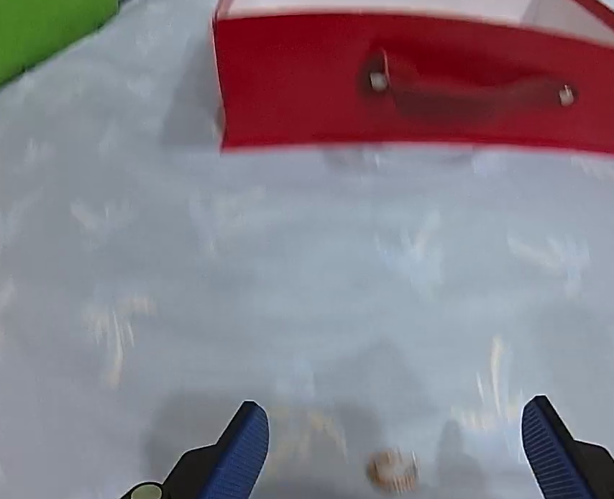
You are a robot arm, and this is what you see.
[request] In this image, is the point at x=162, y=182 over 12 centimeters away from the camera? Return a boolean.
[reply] true
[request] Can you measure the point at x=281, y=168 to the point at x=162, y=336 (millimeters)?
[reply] about 127 millimeters
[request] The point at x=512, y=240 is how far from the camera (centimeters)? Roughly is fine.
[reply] about 23 centimeters
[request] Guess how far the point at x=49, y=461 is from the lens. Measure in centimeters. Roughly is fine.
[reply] about 16 centimeters
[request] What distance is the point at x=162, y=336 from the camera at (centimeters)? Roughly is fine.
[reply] about 20 centimeters
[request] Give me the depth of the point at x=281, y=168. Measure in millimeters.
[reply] about 270 millimeters
